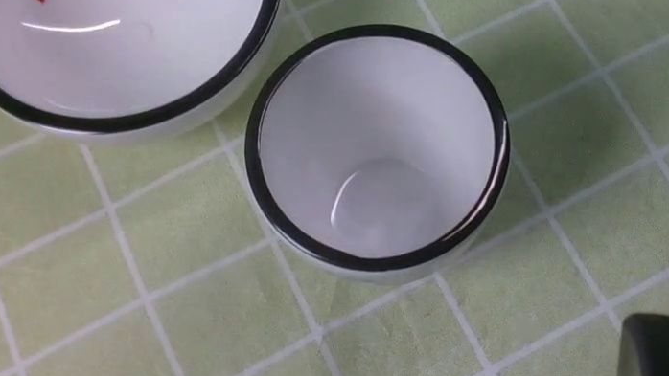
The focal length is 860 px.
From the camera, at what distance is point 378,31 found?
0.861ft

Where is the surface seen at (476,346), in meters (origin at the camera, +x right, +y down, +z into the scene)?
(0.050, 0.056, 0.304)

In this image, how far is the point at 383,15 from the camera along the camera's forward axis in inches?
13.70

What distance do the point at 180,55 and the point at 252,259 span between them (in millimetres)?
86

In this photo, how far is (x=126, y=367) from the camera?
12.34 inches

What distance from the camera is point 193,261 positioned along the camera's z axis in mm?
323

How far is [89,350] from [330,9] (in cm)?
15.7

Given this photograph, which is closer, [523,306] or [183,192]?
[523,306]

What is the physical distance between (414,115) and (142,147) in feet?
0.360

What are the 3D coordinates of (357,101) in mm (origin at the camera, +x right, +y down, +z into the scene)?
(8, -29, 291)

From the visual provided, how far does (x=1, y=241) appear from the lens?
33.3 centimetres

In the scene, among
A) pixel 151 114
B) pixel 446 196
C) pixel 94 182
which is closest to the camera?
pixel 151 114

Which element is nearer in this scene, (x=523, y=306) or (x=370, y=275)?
(x=370, y=275)

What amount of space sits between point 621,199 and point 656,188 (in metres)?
0.014

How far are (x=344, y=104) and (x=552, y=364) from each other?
4.58 inches

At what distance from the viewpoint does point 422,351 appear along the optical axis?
0.305 metres

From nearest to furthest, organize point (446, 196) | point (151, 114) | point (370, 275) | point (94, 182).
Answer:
point (370, 275) < point (151, 114) < point (446, 196) < point (94, 182)

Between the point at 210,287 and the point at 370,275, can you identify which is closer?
the point at 370,275

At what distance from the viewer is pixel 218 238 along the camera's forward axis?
1.067ft

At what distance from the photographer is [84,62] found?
341 mm

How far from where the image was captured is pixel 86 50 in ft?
1.130

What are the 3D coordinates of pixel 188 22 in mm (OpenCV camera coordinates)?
(-57, -65, 345)

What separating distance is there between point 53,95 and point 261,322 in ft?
0.349
